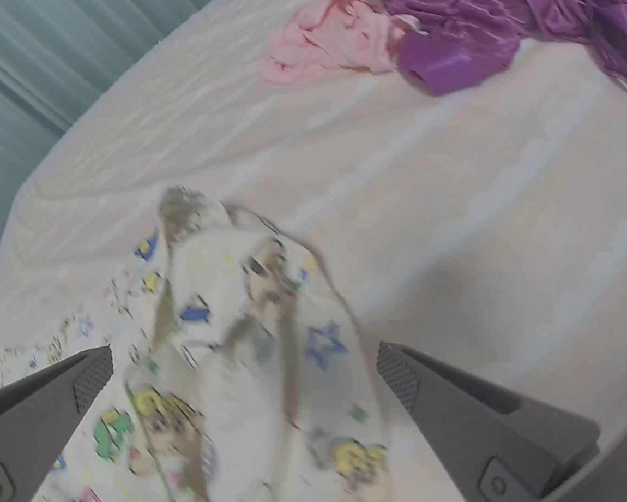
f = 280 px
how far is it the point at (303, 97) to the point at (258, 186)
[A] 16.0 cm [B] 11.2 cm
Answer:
B
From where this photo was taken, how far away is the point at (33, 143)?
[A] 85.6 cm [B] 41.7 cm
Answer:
A
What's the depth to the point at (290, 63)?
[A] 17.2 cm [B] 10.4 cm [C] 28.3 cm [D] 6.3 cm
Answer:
C
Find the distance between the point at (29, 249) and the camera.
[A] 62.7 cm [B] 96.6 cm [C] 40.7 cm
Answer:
C
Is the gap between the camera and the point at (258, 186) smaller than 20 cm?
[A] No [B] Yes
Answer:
A
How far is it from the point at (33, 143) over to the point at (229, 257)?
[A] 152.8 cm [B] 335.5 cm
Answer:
A
